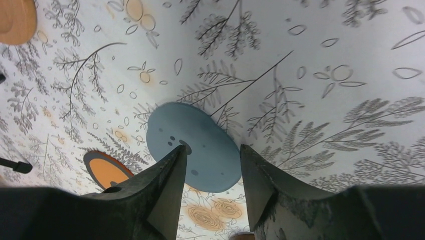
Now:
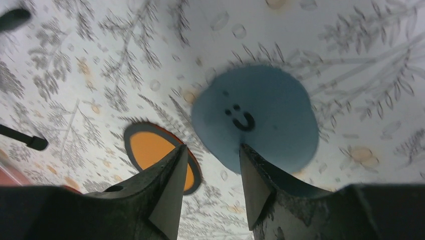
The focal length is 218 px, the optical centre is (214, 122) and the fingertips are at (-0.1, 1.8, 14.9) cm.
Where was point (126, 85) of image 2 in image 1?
[77, 125]
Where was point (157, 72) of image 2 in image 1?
[94, 117]
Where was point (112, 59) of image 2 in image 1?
[63, 107]
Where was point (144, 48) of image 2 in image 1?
[82, 101]
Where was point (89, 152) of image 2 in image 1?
[64, 174]
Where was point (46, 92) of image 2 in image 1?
[24, 128]
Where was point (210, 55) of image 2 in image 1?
[122, 108]
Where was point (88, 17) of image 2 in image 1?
[43, 80]
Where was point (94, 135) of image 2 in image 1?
[65, 160]
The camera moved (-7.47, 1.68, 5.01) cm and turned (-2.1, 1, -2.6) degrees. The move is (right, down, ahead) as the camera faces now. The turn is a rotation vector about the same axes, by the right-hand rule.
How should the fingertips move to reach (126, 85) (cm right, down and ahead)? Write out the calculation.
Match in image 1: (77, 125)
Lens distortion: small
Corrected for the turn = (77, 125) rotated by (2.1, -1, 2.6) degrees = (72, 111)
Shift in x = 72 − 126 = -54 px
Pixels from centre = 72 − 214 = -142 px
Depth = (focal length × move right − pixels from centre × move ahead) ÷ shift = (218 × (-7.47) − (-142) × 5.01) ÷ (-54) = (-1628.46 − (-711.42)) ÷ (-54) = -917.04 ÷ (-54) = 17.0 cm
Right of the camera = (x − centre x) × depth ÷ focal length = (126 − 214) × 17.0 ÷ 218 = -6.9 cm
Down from the camera = (y − centre y) × depth ÷ focal length = (85 − 122) × 17.0 ÷ 218 = -2.9 cm
Offset = (right, down, depth) − fingertips = (-6.9, -2.9, 17.0) − (-0.1, 1.8, 14.9) = (-6.8, -4.7, 2.1) cm
Would the fingertips close on that exact spot? no
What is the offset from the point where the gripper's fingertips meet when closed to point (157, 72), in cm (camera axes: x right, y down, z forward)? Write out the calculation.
Match in image 1: (94, 117)
Lens distortion: small
Corrected for the turn = (94, 117) rotated by (2.1, -1, 2.6) degrees = (89, 103)
Shift in x = 89 − 157 = -68 px
Pixels from centre = 89 − 214 = -125 px
Depth = (focal length × move right − pixels from centre × move ahead) ÷ shift = (218 × (-7.47) − (-125) × 5.01) ÷ (-68) = (-1628.46 − (-626.25)) ÷ (-68) = -1002.21 ÷ (-68) = 14.7 cm
Right of the camera = (x − centre x) × depth ÷ focal length = (157 − 214) × 14.7 ÷ 218 = -3.8 cm
Down from the camera = (y − centre y) × depth ÷ focal length = (72 − 122) × 14.7 ÷ 218 = -3.4 cm
Offset = (right, down, depth) − fingertips = (-3.8, -3.4, 14.7) − (-0.1, 1.8, 14.9) = (-3.7, -5.2, -0.2) cm
Would the fingertips close on that exact spot? no
